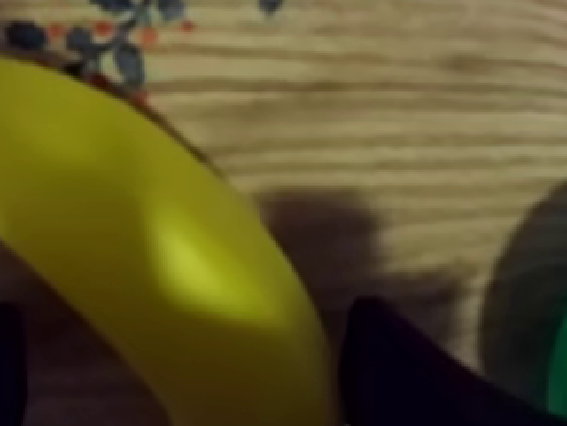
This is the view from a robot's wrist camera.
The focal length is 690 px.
Of the wooden board at (433, 87) and the banana at (110, 238), the more distant from the viewpoint is the wooden board.
The distance between the lens and the spot at (273, 382) is 117 mm.
Of the spot at (482, 224) and the spot at (247, 93), the one sitting further away is the spot at (482, 224).
The banana at (110, 238) and the wooden board at (433, 87) are 74 mm apart.
